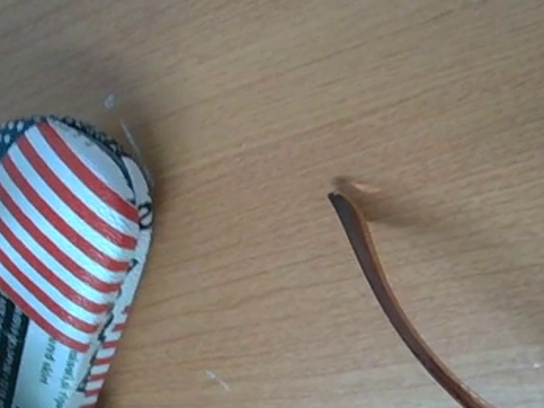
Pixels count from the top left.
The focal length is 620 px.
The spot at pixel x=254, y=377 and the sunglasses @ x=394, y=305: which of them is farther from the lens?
the spot at pixel x=254, y=377

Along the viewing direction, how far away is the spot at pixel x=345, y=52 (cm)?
16.6 centimetres

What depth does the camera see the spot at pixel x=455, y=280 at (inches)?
6.4 inches

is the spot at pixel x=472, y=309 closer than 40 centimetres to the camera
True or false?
true

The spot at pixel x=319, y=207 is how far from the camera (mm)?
176 millimetres

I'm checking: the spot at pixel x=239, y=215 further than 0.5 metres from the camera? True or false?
false

